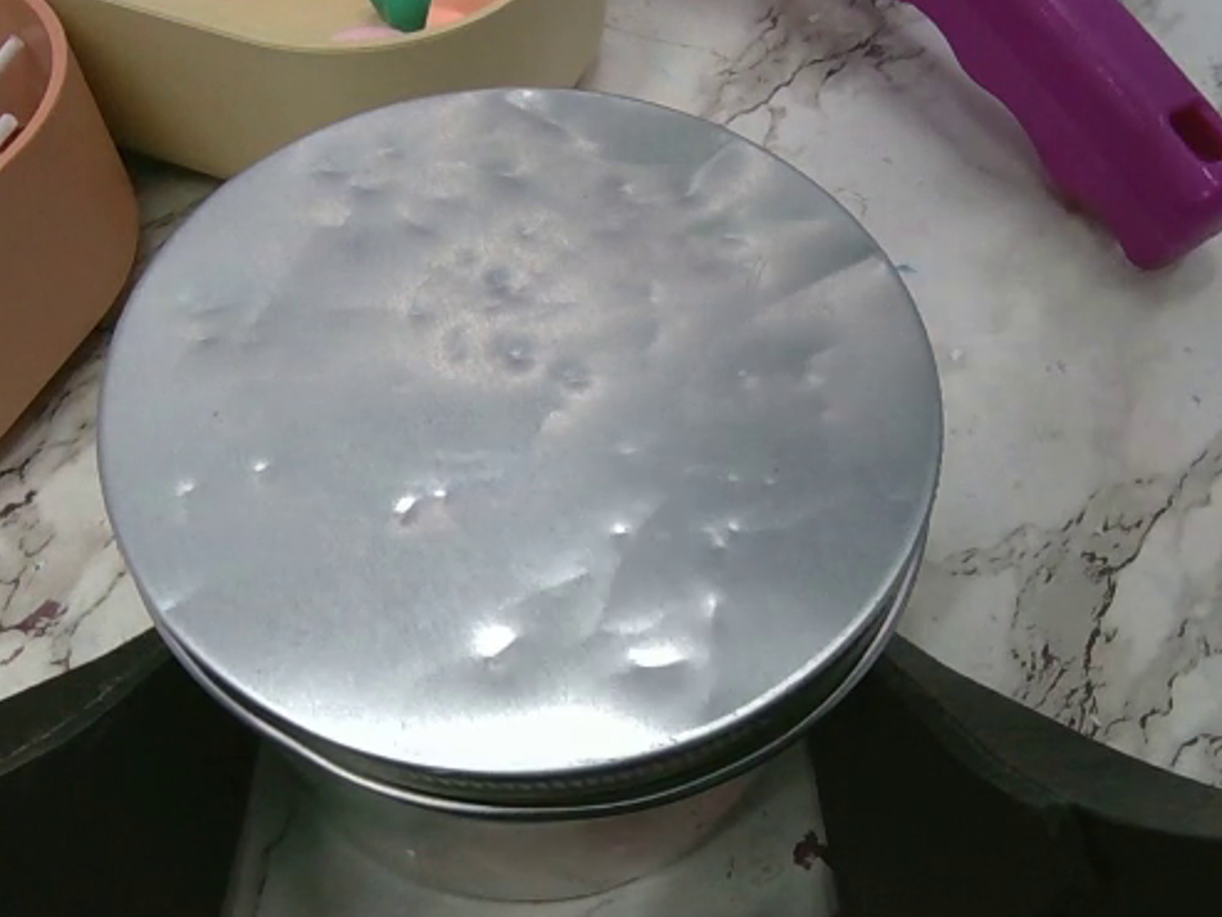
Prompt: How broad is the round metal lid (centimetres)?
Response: 7.5 cm

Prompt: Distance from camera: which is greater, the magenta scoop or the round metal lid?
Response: The magenta scoop

